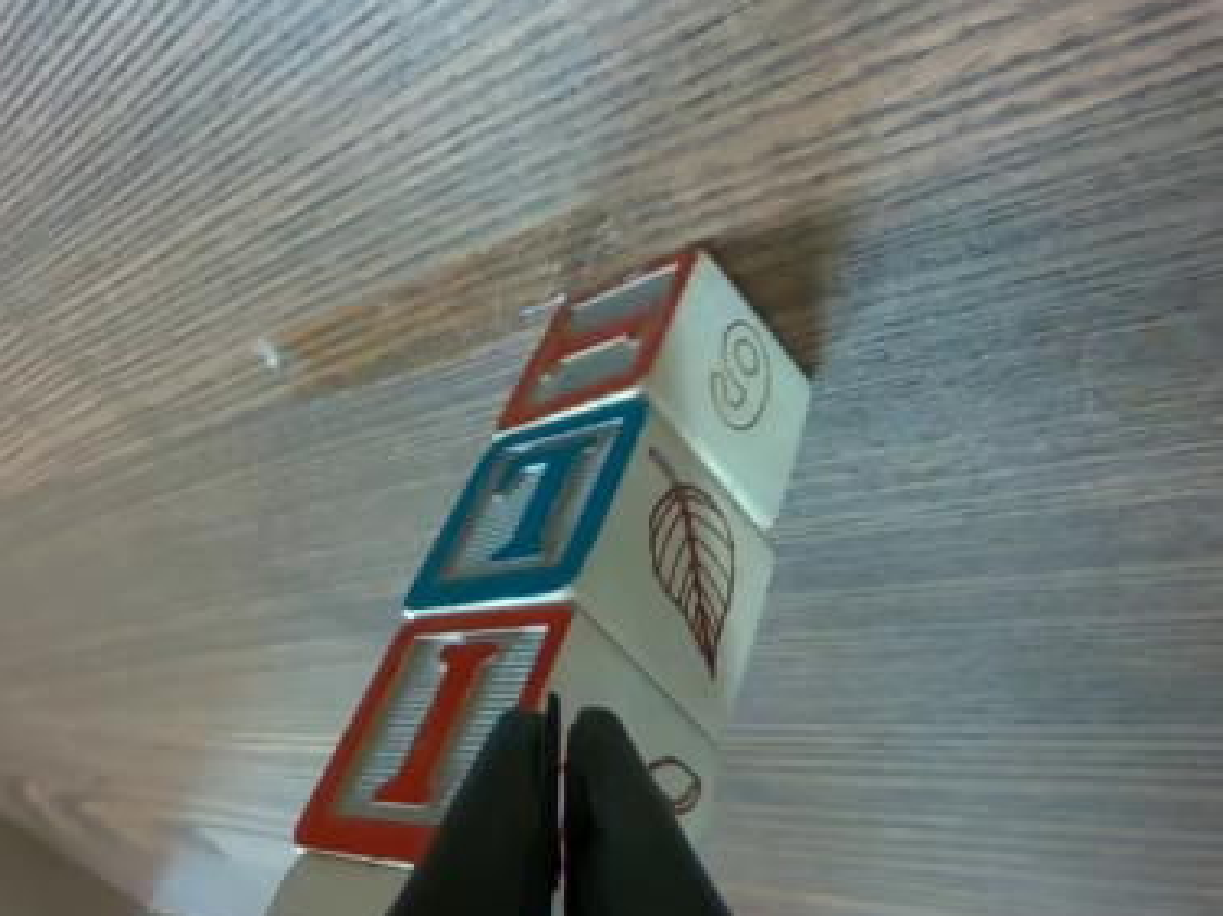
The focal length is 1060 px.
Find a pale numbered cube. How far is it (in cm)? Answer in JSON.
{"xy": [595, 519], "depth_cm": 11.9}
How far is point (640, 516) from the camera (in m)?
0.12
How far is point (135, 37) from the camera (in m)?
0.16
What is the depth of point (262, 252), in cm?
18.9
